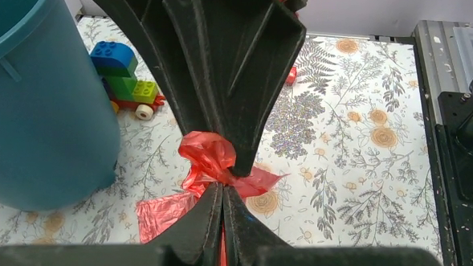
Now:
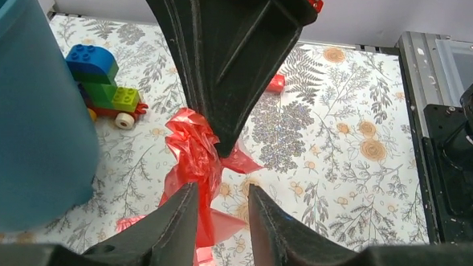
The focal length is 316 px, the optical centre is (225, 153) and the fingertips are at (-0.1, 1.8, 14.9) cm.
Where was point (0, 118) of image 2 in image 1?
[32, 105]
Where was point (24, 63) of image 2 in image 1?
[53, 56]
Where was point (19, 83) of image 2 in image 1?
[49, 74]
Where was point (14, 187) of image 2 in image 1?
[45, 168]
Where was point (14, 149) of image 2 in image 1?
[45, 134]
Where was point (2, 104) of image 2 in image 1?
[34, 92]
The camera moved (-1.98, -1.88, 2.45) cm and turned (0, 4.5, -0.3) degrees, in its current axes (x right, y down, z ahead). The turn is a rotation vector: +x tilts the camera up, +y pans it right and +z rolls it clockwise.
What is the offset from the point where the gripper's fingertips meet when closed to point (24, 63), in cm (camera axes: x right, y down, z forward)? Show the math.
In image 1: (53, 56)
Lens distortion: small
Corrected for the turn = (53, 56) rotated by (0, -4.5, 0.3) degrees = (20, 50)
Shift in y = 50 − 63 = -13 px
Pixels from centre = 50 − 153 = -103 px
Depth = (focal length × move down − pixels from centre × move ahead) ÷ shift = (316 × (-1.88) − (-103) × 2.45) ÷ (-13) = (-594.08 − (-252.35)) ÷ (-13) = -341.73 ÷ (-13) = 26.3 cm
Right of the camera ≈ -17.0 cm
Down from the camera ≈ -7.6 cm
Offset = (right, down, depth) − fingertips = (-17.0, -7.6, 26.3) − (-0.1, 1.8, 14.9) = (-16.9, -9.4, 11.4) cm
Between the fingers? no
